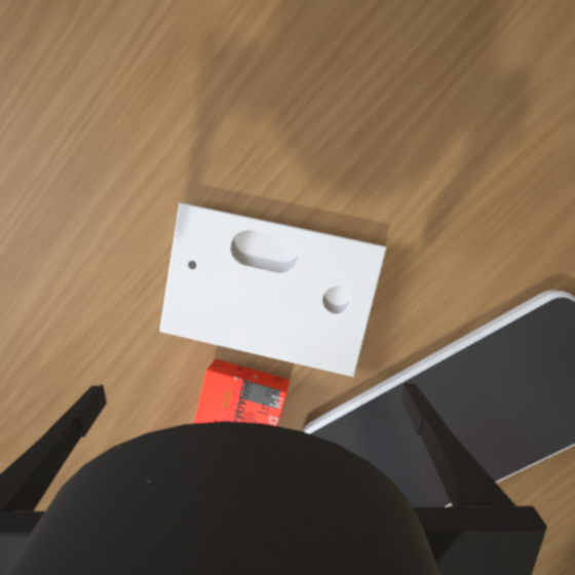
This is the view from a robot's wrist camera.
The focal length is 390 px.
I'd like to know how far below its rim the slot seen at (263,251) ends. 4 millimeters
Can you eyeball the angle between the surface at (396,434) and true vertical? 90°
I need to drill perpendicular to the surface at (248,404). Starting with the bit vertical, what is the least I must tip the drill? 0°
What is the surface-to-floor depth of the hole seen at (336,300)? 3 millimeters
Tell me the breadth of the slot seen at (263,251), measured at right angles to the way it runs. 17 millimeters
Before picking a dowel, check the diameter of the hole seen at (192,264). 4 millimeters
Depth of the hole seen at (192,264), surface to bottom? 4 millimeters
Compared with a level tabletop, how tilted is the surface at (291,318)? 0°
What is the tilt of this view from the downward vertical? 11°
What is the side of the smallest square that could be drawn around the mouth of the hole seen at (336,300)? 13 millimeters
